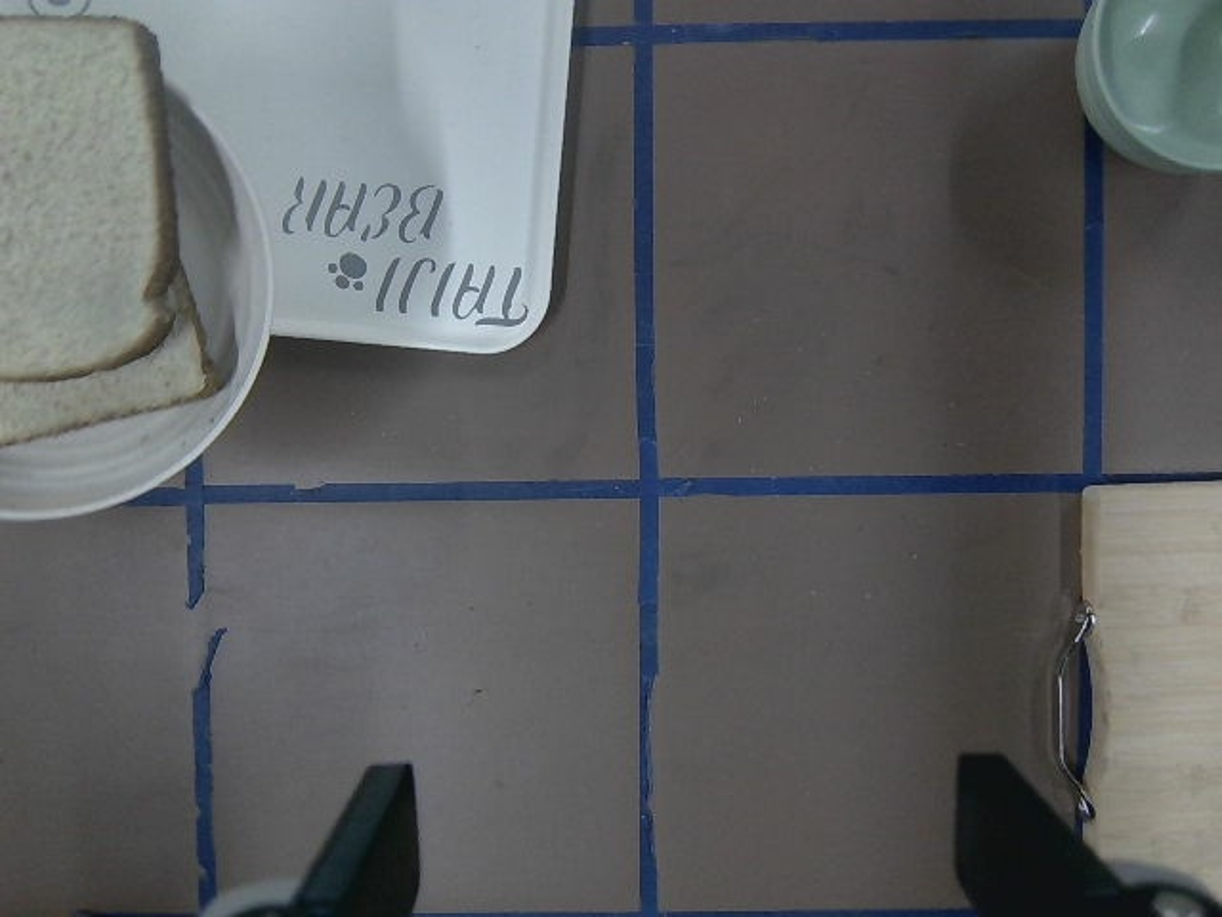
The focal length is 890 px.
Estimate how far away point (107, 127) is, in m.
0.30
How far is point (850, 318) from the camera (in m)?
0.47
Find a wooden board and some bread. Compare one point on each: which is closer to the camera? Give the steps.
Wooden board: pixel (1152, 535), depth ≈ 45.9 cm
Bread: pixel (86, 191), depth ≈ 30.5 cm
Compare the depths: 30.5 < 45.9
Closer to the camera: bread
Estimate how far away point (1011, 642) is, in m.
0.48
